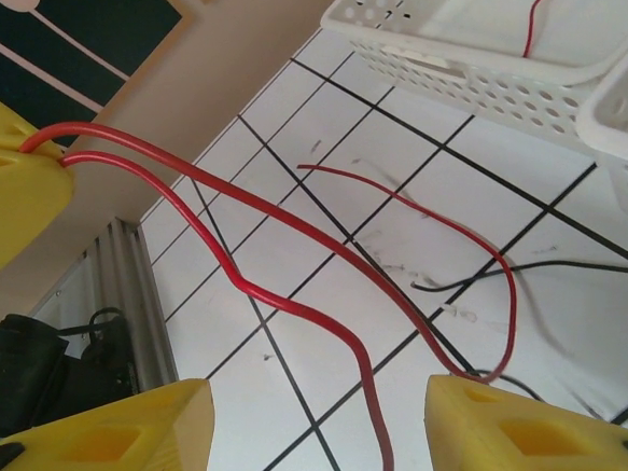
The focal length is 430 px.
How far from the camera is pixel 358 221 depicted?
13.54 inches

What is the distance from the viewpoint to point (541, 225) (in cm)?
25.4

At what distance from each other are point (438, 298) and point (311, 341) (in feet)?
0.323

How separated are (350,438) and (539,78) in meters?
0.224

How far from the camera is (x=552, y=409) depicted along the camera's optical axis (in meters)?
0.072

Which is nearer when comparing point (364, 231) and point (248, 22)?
point (364, 231)

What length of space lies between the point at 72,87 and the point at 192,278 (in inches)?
12.07

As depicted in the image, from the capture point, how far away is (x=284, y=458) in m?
0.277

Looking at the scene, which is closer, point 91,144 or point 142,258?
point 142,258

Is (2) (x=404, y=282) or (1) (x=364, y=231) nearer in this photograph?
(2) (x=404, y=282)

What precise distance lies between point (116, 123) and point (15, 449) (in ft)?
1.940

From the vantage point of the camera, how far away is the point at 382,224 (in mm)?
327

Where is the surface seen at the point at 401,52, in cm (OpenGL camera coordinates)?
(6.0, 12.7, -29.6)

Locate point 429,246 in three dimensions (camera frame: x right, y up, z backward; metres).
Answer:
(0.079, -0.008, -0.293)

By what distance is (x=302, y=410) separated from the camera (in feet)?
0.945

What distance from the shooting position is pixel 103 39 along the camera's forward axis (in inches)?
20.57

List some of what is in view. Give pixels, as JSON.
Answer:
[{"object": "red cable", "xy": [290, 303]}]

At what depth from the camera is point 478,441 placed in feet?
0.214
